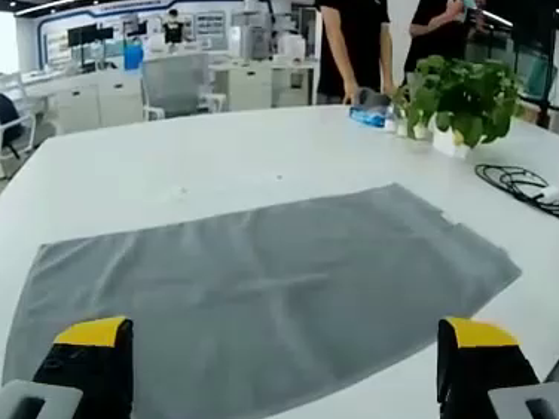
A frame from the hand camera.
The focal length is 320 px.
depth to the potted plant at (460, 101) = 69cm.
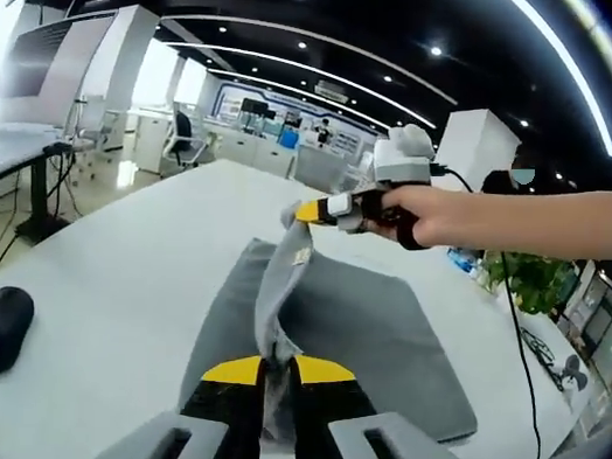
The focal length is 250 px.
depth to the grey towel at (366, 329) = 32cm.
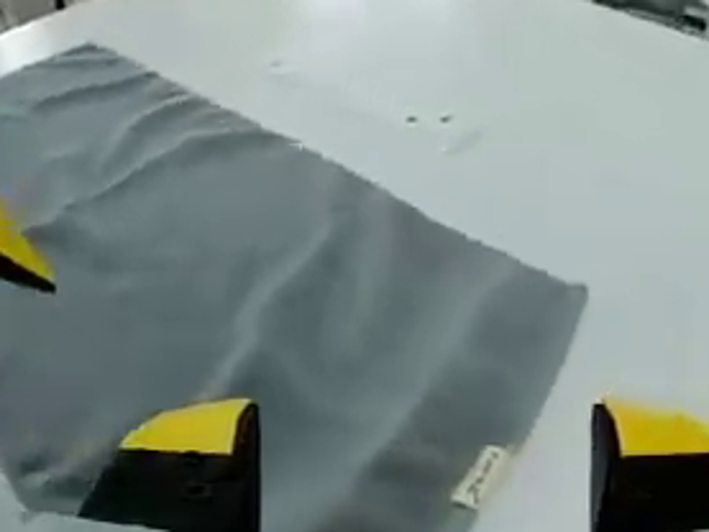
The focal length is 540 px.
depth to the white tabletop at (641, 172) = 45cm.
